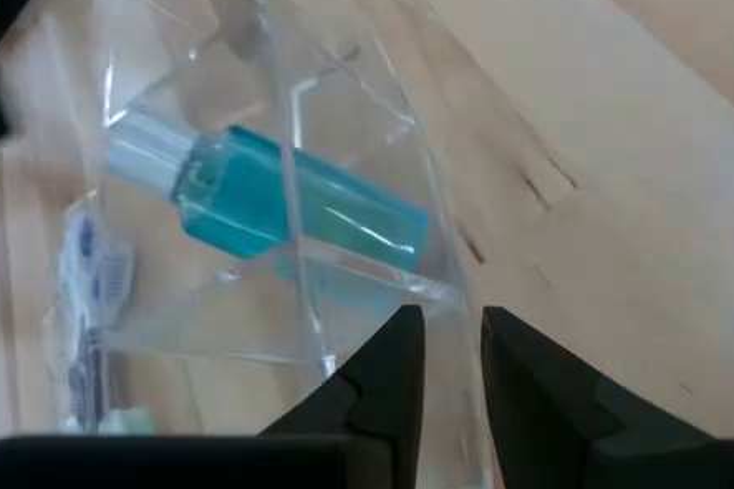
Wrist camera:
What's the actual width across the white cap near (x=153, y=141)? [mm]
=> 21
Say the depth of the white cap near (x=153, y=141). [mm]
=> 147
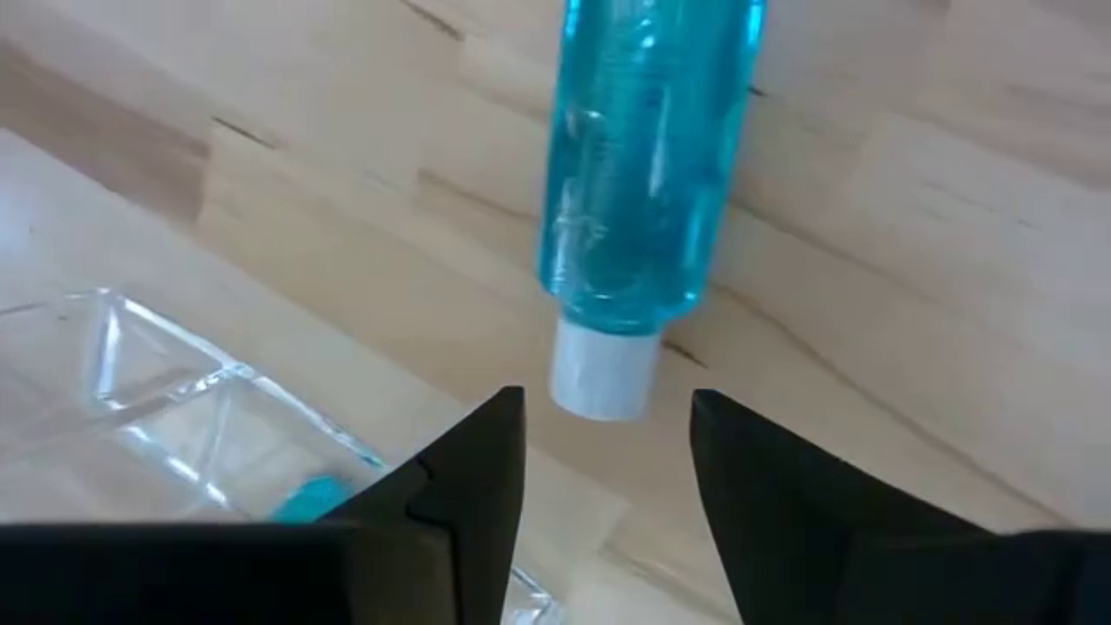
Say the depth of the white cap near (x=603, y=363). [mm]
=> 119
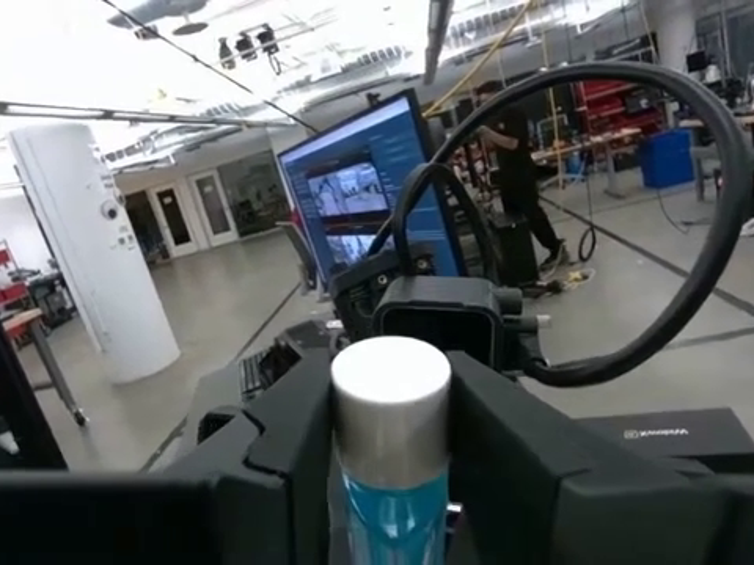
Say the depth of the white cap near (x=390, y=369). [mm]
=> 95
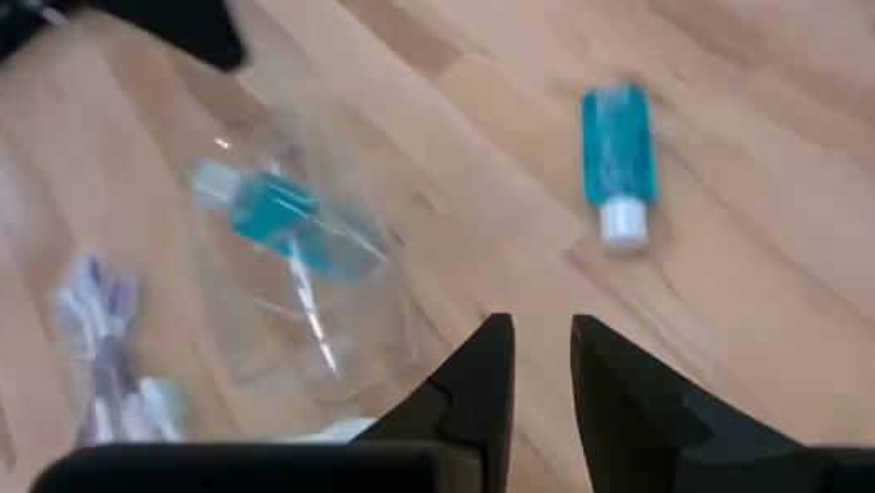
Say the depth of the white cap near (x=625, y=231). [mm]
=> 260
